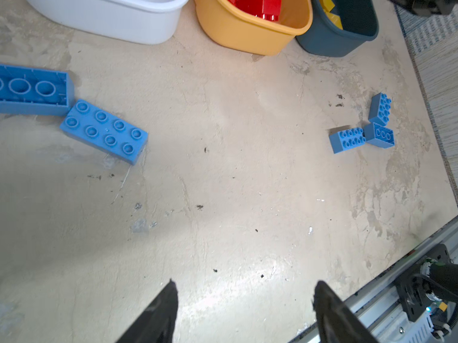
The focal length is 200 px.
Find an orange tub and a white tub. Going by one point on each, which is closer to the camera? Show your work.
Orange tub: pixel (242, 32), depth: about 25.4 cm
White tub: pixel (141, 21), depth: about 20.0 cm
Compare the depths: 20.0 < 25.4
Closer: white tub
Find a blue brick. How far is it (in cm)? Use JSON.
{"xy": [7, 89], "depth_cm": 16.7}
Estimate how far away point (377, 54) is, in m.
0.486
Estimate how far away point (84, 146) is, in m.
0.197
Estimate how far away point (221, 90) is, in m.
0.276
